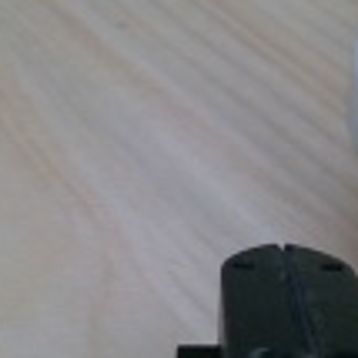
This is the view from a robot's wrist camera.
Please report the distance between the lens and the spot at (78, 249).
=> About 14.3 cm
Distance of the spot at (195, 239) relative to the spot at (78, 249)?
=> About 2.3 cm
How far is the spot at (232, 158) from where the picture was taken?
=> About 15.2 cm
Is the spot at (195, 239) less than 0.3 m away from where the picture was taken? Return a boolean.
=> True
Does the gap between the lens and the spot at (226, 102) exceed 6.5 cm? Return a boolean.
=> True
